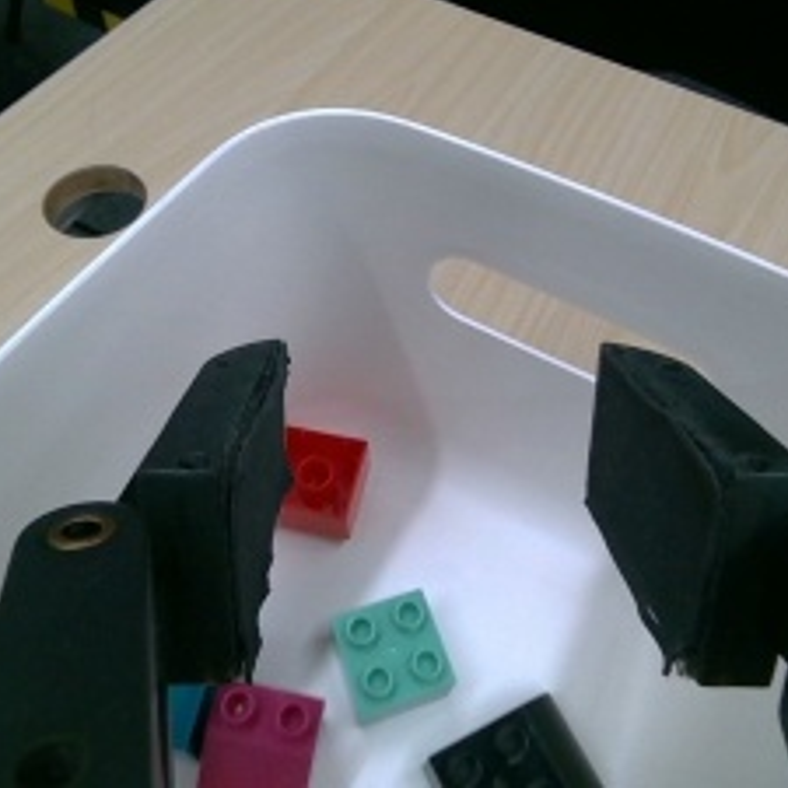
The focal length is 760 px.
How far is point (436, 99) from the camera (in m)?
0.423
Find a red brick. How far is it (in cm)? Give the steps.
Location: (323, 481)
Opposite edges: (309, 535), (329, 432)
Size in pixels = √((329 − 309)² + (535 − 432)²) = 105 px
Actual size ≈ 3.7 cm
Distance = focal length × actual size / size in pixels = 760 × 3.7 / 105 = 26.8 cm
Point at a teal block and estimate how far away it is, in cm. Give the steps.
Location: (394, 653)
Opposite edges: (374, 603), (410, 709)
Size in pixels = √((410 − 374)² + (709 − 603)²) = 112 px
Actual size ≈ 3.4 cm
Distance = focal length × actual size / size in pixels = 760 × 3.4 / 112 = 23.1 cm
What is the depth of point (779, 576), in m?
0.074
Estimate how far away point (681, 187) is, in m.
0.396
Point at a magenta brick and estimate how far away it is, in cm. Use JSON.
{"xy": [260, 737], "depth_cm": 21.3}
